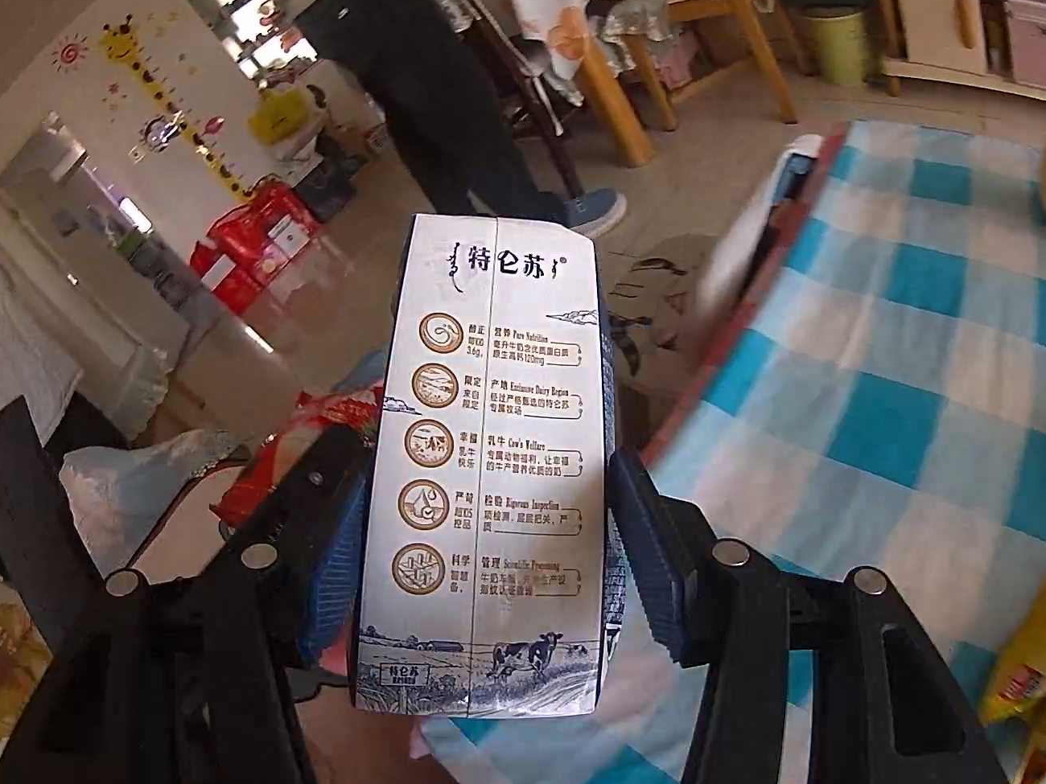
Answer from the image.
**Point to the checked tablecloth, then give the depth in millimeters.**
column 902, row 381, 206 millimeters

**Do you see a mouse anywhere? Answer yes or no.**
No

